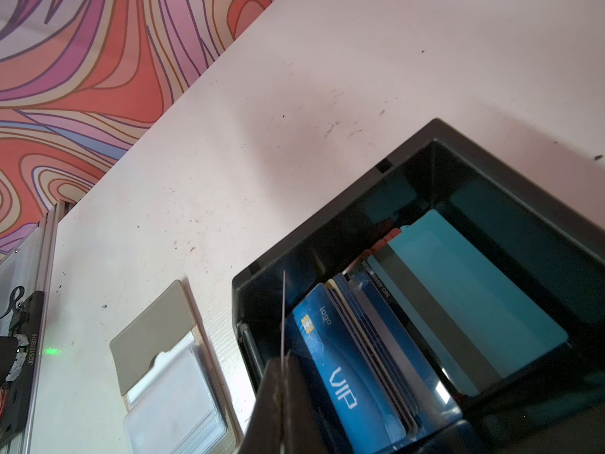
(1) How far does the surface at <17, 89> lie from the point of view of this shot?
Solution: Approximately 385 millimetres.
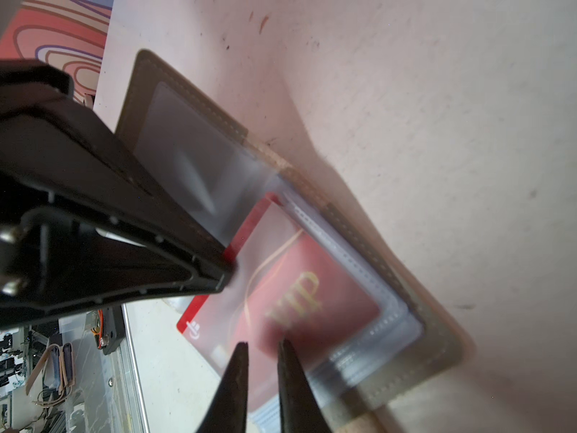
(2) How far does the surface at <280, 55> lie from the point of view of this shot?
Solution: Approximately 112 millimetres.
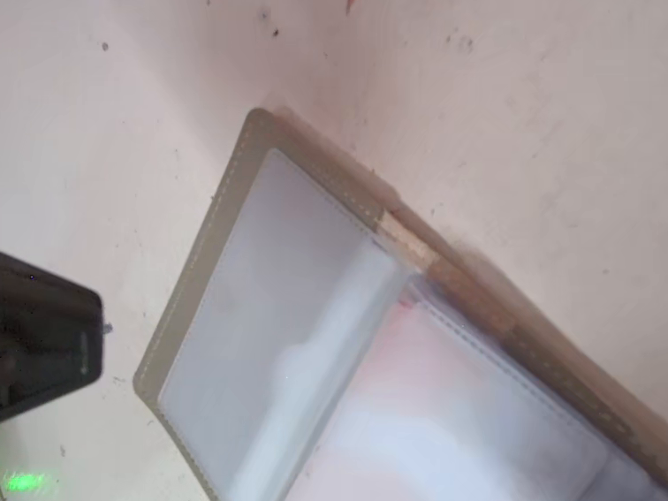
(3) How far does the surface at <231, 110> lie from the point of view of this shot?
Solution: Approximately 198 millimetres.
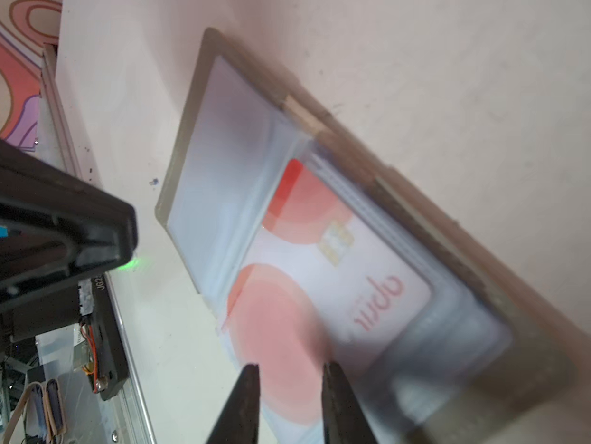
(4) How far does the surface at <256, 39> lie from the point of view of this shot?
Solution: Approximately 120 millimetres.
